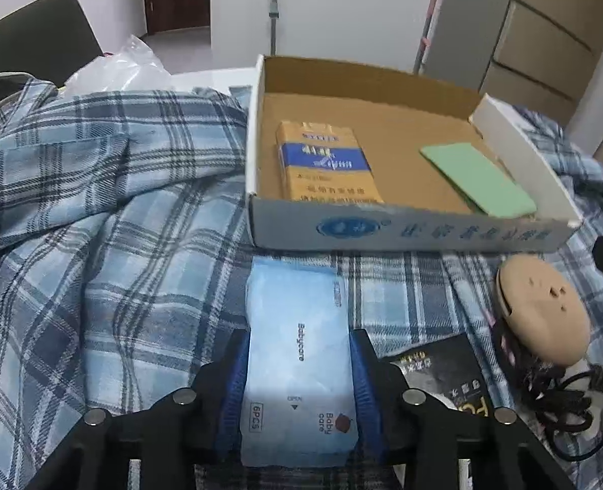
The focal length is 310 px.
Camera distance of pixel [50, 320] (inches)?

4.2 inches

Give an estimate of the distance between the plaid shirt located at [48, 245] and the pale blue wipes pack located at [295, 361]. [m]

0.149 metres

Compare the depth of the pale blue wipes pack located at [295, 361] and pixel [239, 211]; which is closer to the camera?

the pale blue wipes pack located at [295, 361]

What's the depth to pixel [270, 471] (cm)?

9.9 centimetres

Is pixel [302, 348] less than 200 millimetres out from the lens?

yes

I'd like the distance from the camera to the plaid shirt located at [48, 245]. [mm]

132 millimetres

